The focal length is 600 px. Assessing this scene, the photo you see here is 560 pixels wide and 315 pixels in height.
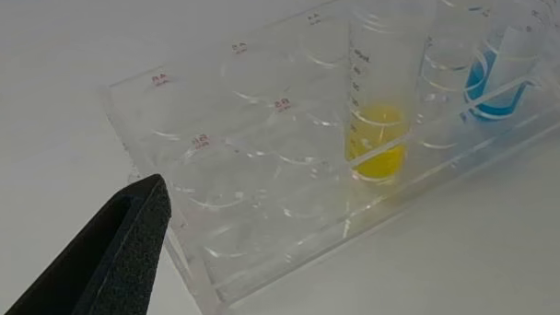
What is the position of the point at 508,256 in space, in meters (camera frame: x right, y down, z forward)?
(0.115, 0.049, 0.283)

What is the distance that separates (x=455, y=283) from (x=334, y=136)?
0.10 m

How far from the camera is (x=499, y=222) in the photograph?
0.29m

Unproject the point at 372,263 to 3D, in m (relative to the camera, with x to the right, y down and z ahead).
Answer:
(0.045, 0.052, 0.283)

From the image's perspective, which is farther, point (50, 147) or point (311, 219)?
point (50, 147)

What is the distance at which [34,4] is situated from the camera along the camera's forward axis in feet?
1.27

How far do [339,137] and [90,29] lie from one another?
16.4cm

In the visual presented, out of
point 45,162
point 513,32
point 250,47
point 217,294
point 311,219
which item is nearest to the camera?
point 513,32

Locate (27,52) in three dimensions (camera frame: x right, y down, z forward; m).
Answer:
(-0.141, -0.058, 0.364)

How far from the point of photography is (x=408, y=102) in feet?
0.78

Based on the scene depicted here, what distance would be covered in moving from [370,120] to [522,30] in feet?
0.25

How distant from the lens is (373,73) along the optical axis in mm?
219

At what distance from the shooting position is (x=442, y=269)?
28.0 centimetres

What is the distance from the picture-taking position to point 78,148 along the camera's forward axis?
0.33m

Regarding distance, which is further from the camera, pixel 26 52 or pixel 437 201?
pixel 26 52

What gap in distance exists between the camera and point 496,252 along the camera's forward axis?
28.4 cm

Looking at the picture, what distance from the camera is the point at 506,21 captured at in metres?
0.25

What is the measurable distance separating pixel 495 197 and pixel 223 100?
0.515 ft

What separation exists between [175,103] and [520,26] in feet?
0.61

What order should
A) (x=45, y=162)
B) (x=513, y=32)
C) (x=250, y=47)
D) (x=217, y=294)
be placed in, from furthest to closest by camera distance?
(x=250, y=47) > (x=45, y=162) > (x=217, y=294) > (x=513, y=32)

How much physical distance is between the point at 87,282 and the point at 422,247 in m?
0.22

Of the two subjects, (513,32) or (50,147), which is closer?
(513,32)

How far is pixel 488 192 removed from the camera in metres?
0.30
